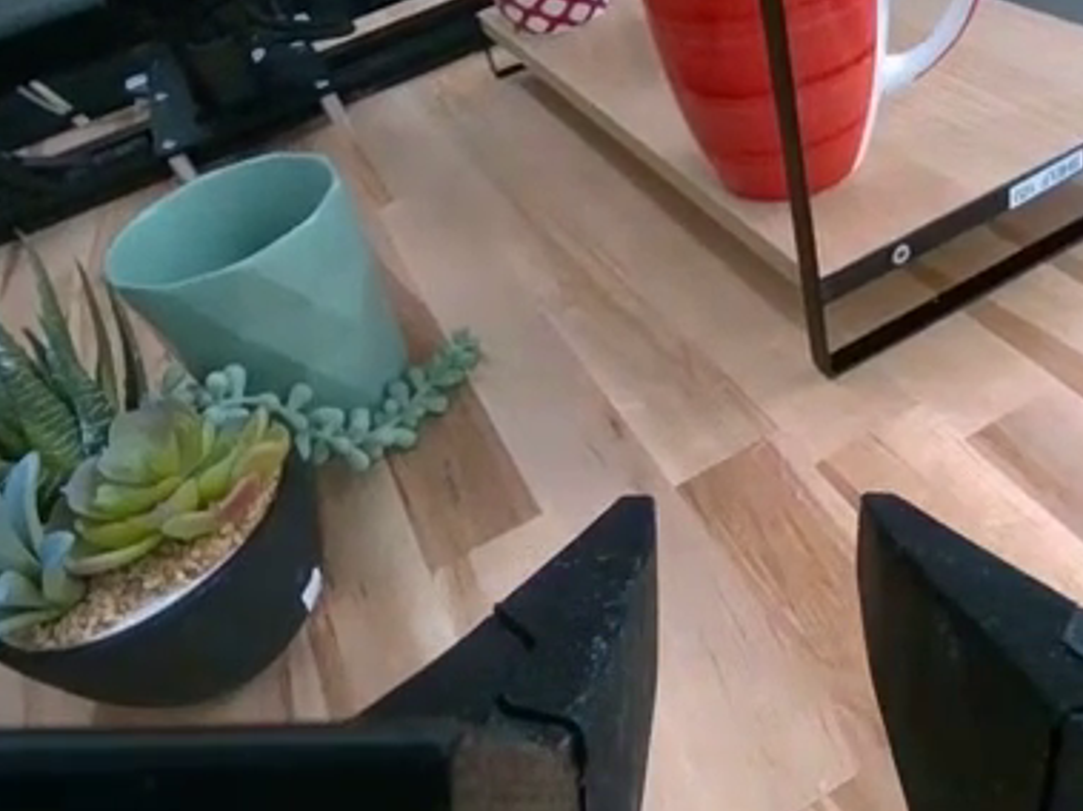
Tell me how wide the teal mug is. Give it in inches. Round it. Around 3 inches across.
